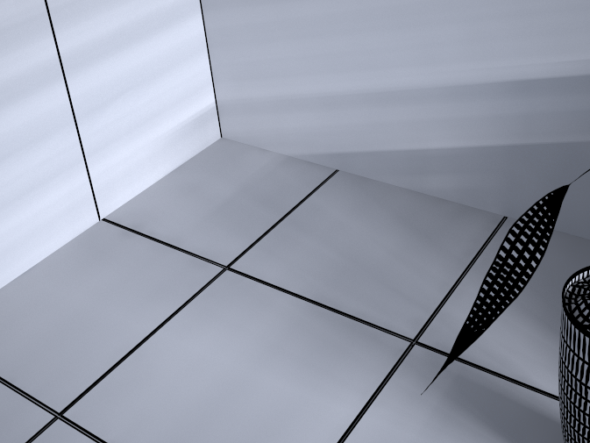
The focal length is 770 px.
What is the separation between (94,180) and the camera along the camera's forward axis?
2.47 m

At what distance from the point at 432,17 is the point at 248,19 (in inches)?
27.3

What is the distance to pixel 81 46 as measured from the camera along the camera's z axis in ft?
7.43

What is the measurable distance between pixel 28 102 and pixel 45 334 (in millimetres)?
635

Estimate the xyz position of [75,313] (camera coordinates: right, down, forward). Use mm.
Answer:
(-593, 243, 2179)

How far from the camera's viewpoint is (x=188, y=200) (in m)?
2.59

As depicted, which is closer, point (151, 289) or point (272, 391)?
point (272, 391)

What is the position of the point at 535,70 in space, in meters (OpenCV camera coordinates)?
(0.64, -0.40, 2.02)

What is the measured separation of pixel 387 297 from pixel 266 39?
0.97m

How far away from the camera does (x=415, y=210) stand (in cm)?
241

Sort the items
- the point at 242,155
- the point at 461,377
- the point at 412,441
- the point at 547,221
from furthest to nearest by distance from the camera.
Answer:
the point at 242,155 → the point at 461,377 → the point at 412,441 → the point at 547,221

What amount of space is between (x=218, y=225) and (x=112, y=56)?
24.5 inches

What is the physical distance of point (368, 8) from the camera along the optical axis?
2225 mm

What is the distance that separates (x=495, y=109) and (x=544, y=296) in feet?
1.73

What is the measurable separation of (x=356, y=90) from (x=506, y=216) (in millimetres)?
599

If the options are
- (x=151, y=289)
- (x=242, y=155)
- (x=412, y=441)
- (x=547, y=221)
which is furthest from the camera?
(x=242, y=155)

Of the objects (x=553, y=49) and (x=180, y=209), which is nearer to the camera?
(x=553, y=49)

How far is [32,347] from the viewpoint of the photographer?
2.09 meters

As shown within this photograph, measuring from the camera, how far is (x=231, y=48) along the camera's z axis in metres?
2.65

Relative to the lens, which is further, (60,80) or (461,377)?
(60,80)

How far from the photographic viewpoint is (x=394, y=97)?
7.69 feet

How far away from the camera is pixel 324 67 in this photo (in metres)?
2.44

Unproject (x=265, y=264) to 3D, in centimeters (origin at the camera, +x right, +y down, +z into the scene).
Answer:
(-8, 12, 227)
